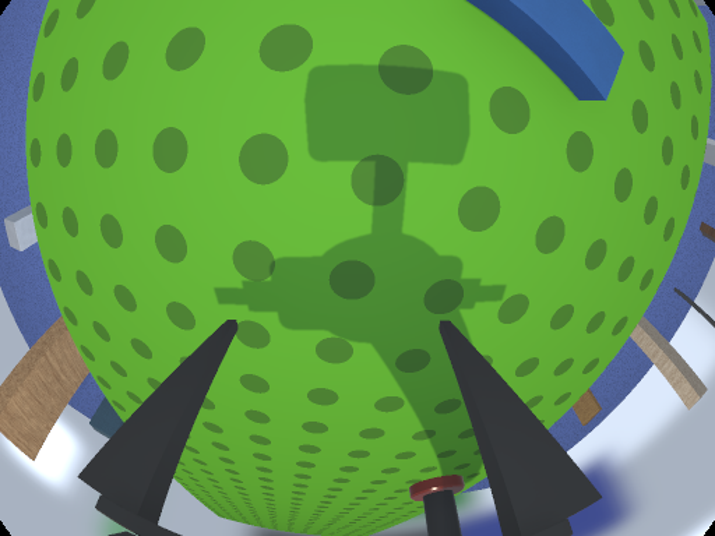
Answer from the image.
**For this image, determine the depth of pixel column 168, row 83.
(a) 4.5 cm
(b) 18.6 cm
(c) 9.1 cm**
c

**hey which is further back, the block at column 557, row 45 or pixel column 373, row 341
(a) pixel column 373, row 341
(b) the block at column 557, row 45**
a

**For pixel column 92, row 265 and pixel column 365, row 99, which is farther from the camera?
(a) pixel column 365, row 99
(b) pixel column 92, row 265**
b

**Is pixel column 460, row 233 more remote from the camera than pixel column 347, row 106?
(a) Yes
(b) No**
a

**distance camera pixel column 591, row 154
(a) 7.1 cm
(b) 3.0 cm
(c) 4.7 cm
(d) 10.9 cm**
d

